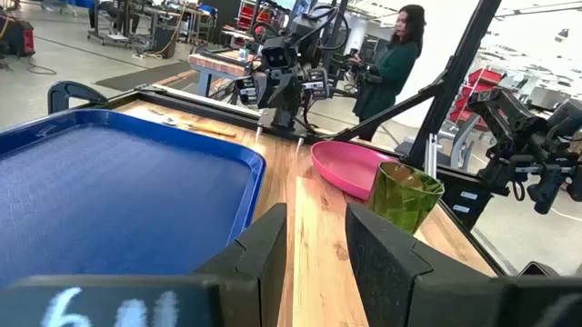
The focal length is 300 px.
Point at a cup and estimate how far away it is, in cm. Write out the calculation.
Pixel: (406, 191)
Opposite edges: (375, 178), (430, 211)
Span in the image = √((430 - 375)² + (211 - 178)²) = 64 px
Physical span ≈ 8.1 cm
Distance from the camera = focal length · physical span / span in the image = 300 · 8.1 / 64 = 38.0 cm
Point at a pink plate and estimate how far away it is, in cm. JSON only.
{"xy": [346, 162], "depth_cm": 70.8}
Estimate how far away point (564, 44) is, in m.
3.878
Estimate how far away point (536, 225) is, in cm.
299.7
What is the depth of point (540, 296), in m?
0.036
